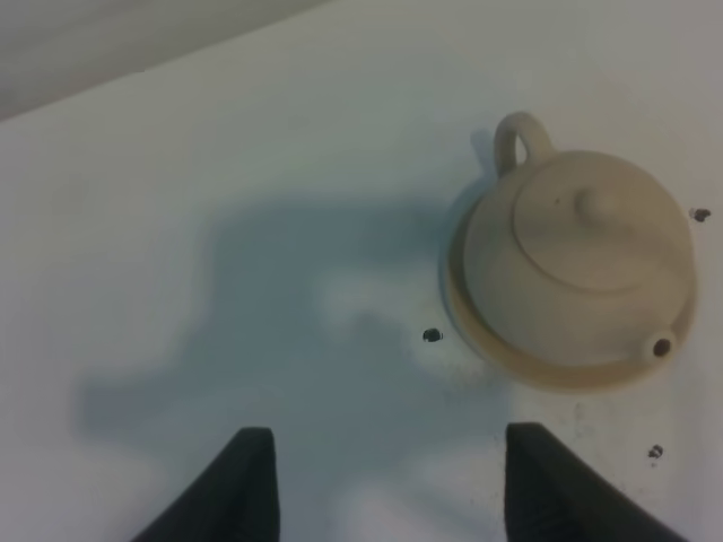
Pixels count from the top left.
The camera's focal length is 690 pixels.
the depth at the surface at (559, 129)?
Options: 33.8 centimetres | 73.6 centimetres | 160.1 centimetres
33.8 centimetres
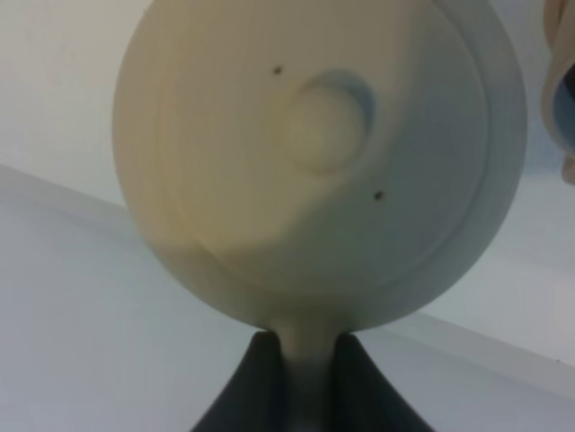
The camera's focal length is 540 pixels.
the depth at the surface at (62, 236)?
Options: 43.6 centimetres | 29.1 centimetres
43.6 centimetres
